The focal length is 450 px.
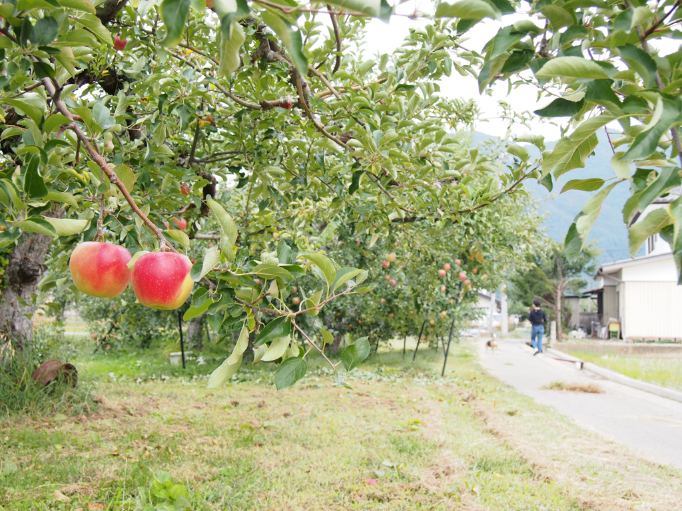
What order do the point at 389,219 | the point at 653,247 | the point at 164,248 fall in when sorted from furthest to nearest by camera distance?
1. the point at 653,247
2. the point at 389,219
3. the point at 164,248

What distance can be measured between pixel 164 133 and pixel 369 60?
40.6 inches

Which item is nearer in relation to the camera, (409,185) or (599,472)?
(409,185)

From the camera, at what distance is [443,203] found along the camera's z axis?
2627 mm

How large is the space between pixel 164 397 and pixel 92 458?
237cm

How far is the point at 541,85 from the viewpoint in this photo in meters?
0.83

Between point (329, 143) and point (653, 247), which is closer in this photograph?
point (329, 143)

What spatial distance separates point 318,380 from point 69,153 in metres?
5.59

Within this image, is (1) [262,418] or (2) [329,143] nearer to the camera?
(2) [329,143]

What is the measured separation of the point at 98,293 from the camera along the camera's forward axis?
1.34 m

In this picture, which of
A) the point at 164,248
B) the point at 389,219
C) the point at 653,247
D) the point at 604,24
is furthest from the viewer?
the point at 653,247

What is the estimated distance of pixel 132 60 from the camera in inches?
105

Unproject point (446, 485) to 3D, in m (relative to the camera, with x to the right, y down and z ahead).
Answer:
(0.64, 1.40, 2.75)

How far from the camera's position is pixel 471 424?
436 centimetres

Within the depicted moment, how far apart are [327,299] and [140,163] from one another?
1513 mm

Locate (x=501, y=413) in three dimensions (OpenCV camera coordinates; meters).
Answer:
(1.76, 1.74, 4.97)

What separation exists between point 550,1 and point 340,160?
2077 millimetres

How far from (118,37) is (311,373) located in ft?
19.2

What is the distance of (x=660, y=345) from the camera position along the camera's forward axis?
13.9 m

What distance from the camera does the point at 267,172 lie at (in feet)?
8.00

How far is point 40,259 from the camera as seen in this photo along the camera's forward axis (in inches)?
167

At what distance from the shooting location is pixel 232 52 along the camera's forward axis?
653 mm

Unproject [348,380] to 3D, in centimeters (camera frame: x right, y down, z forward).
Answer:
(12, 192, 697)
